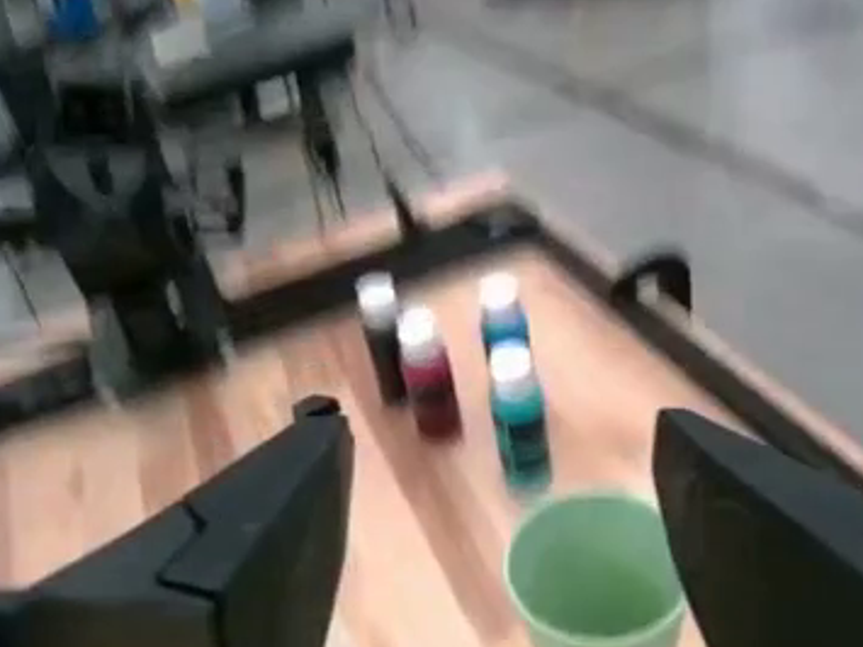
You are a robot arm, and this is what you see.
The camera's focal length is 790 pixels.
Reading the image from its top edge downward, does the pale green cup come after the blue paint bottle at pixel 516,385?
(A) no (B) yes
B
Is the pale green cup farther from the left or right edge of the photo?
(A) left (B) right
A
After a vertical cut through the gripper's center, which piece, left or right, should I keep to hold on to the pale green cup?
(A) left (B) right
B
